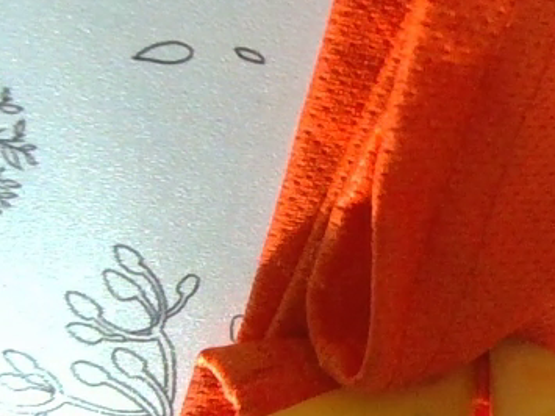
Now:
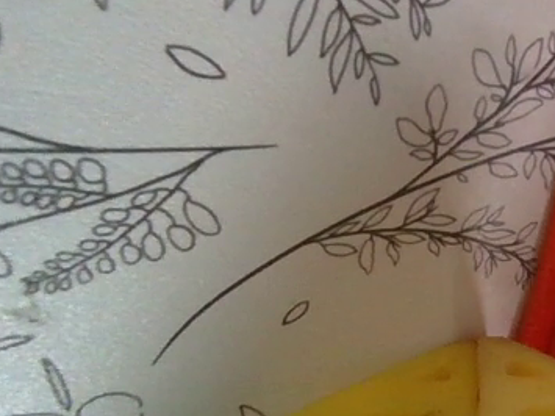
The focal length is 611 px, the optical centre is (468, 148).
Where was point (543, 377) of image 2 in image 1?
on the gripper
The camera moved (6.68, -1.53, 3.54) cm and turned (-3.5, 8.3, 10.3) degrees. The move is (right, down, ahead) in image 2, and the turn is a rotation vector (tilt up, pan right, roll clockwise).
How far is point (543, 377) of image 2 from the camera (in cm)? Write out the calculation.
In image 1: it moves with the camera, so can't triangulate
Estimated depth: about 7.7 cm
